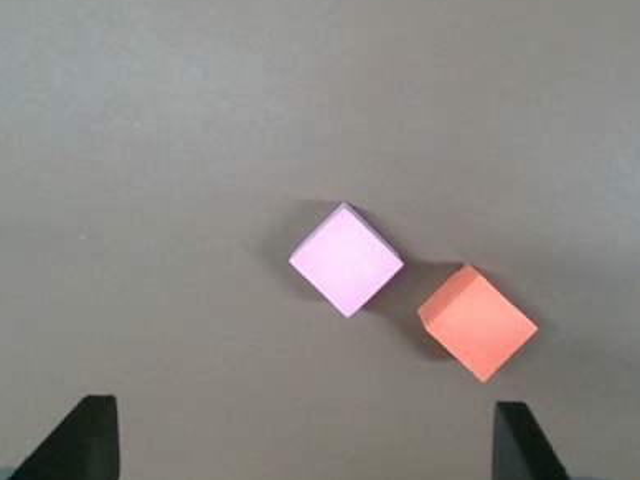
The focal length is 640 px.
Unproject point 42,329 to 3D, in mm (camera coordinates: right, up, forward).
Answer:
(-240, -76, 567)

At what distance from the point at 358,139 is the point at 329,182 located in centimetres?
4.4

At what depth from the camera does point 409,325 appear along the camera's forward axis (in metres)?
0.55

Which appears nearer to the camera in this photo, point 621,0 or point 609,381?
point 621,0

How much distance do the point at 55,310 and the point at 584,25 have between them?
1.677ft

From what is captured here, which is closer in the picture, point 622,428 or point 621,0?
point 621,0

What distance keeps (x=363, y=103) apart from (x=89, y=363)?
0.33m

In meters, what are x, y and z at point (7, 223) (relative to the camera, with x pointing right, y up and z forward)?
(-0.267, 0.015, 0.557)

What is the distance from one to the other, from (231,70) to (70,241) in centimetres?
20.2

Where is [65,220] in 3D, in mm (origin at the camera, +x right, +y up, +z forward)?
(-217, 18, 554)

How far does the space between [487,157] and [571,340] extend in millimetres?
173

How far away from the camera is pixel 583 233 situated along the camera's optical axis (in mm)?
534

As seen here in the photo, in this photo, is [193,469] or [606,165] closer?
[606,165]

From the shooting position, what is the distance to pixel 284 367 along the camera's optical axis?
56.1cm

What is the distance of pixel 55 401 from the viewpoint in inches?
22.65

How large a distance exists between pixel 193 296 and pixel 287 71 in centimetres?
20.7

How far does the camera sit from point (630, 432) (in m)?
0.55

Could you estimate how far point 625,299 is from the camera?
53.9 cm

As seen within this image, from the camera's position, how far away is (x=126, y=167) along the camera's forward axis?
0.55 metres

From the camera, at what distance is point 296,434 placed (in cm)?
56.8

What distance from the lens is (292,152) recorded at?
53.7 cm
